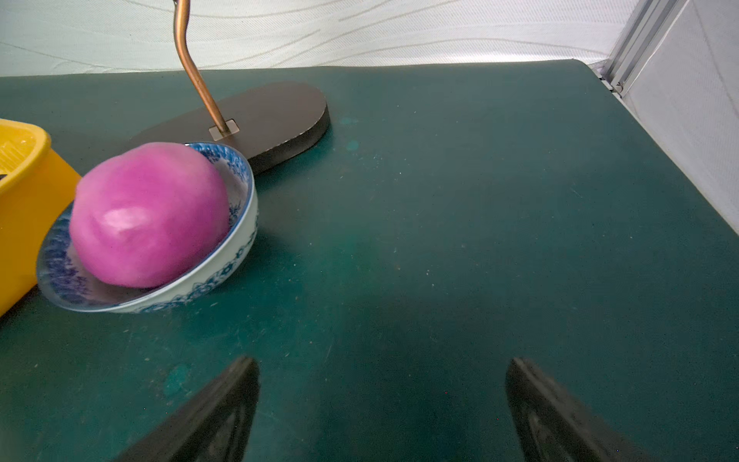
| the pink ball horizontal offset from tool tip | Left: 12.1 centimetres |
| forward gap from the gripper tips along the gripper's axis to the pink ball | 6.4 centimetres |
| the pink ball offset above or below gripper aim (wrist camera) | Up: 3.3 centimetres |
